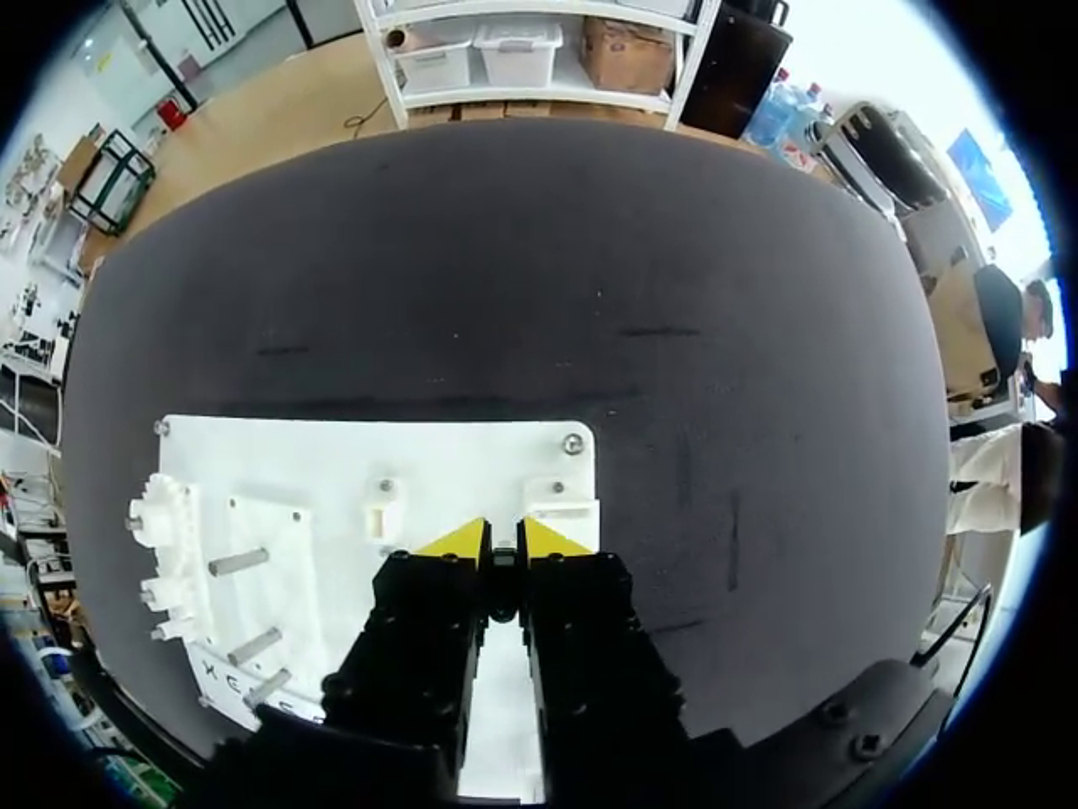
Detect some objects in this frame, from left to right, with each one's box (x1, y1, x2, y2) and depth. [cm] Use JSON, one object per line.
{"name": "white plastic board", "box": [131, 416, 600, 801], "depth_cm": 14.4}
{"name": "brown cardboard box", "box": [409, 106, 455, 128], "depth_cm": 101.9}
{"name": "brown cardboard box", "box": [460, 101, 505, 121], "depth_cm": 101.6}
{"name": "brown cardboard box", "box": [505, 101, 551, 118], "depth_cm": 100.6}

